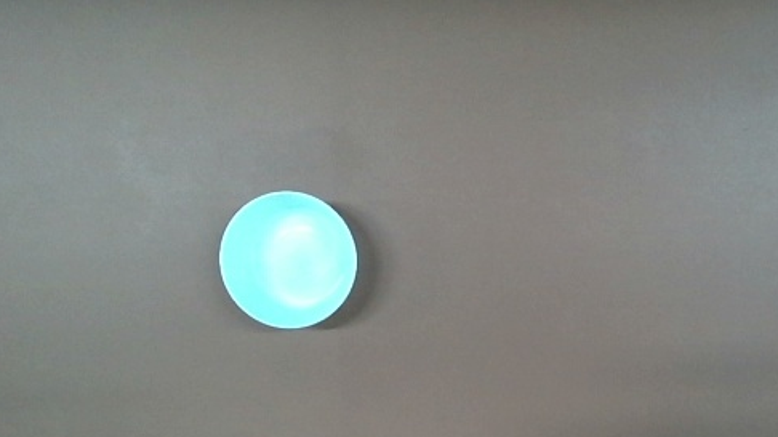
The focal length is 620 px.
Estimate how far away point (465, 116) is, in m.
0.573
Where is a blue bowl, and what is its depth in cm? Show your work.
Location: (287, 255)
Edges: (220, 260), (356, 260)
Span in the image = 356 - 220 = 136 px
Physical span ~ 12.2 cm
Depth = focal length * physical span / span in the image = 620 * 12.2 / 136 = 55.6 cm
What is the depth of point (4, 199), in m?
0.578
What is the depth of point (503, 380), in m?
0.597
